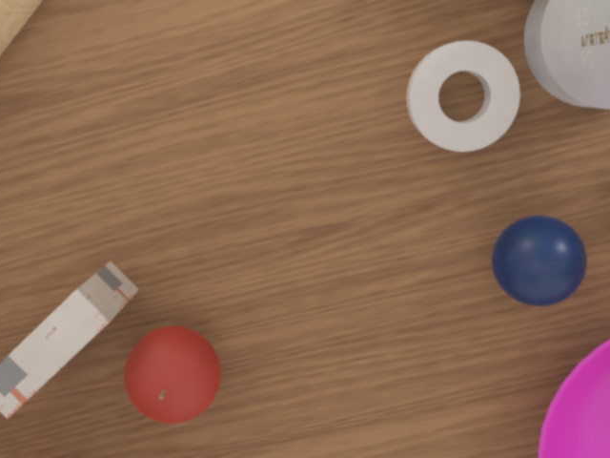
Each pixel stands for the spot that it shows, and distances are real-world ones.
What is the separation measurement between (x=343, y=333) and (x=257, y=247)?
0.270 ft

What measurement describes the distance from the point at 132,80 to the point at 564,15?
10.43 inches

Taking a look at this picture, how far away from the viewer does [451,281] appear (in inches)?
21.06

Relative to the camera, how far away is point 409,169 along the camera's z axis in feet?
1.714

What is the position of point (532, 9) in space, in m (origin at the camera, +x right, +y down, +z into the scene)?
(0.140, -0.136, 0.498)

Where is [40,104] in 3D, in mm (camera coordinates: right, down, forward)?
(-173, -82, 521)

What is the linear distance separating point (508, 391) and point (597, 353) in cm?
7.5

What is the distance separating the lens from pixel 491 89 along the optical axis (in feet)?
1.618

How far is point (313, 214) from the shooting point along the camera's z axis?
0.529 m

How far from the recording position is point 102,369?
0.553m

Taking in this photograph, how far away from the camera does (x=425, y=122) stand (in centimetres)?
49.8

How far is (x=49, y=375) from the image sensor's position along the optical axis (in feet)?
1.554

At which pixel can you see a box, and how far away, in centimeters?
(57, 340), 46.9 centimeters

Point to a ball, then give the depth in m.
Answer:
[538,260], 0.475 m

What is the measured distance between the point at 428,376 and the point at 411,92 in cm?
19.3

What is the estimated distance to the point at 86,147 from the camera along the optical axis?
1.723ft
